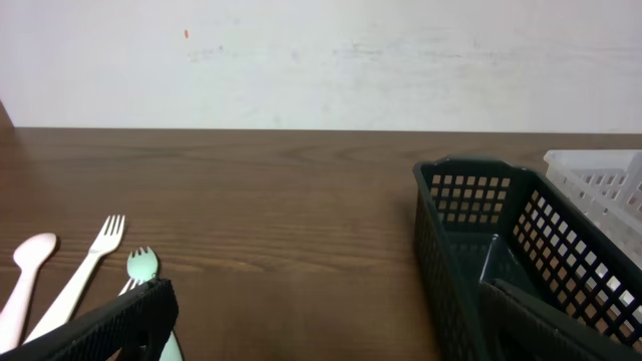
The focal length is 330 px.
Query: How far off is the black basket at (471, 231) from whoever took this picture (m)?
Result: 0.370 meters
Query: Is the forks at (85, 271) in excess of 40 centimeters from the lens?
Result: no
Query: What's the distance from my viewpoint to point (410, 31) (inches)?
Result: 21.0 inches
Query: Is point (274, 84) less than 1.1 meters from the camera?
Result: yes
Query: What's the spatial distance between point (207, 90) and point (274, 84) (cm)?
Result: 12.0 centimeters
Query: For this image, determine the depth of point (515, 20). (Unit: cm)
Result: 52.7 centimeters
